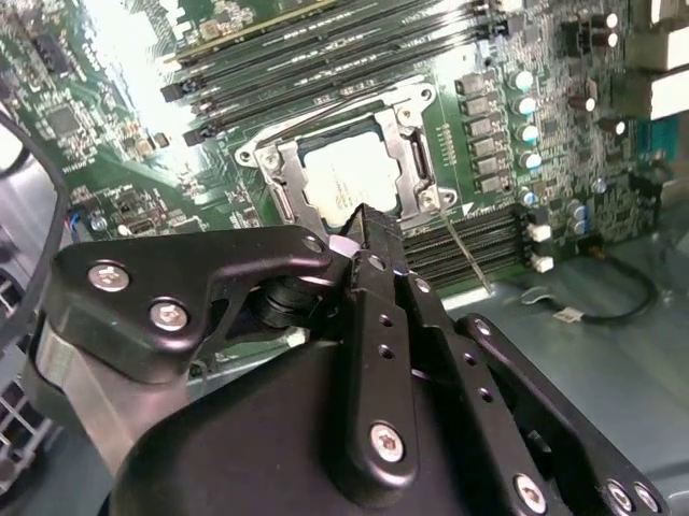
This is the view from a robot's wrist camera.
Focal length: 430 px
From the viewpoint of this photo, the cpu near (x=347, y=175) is 0.22 m away.
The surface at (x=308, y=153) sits 0.21 m from the camera.
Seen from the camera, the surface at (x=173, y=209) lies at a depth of 0.23 m.
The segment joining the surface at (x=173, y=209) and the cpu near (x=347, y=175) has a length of 0.09 m.
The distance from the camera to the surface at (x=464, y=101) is 0.21 m.
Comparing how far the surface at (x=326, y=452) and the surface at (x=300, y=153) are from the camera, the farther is the surface at (x=300, y=153).
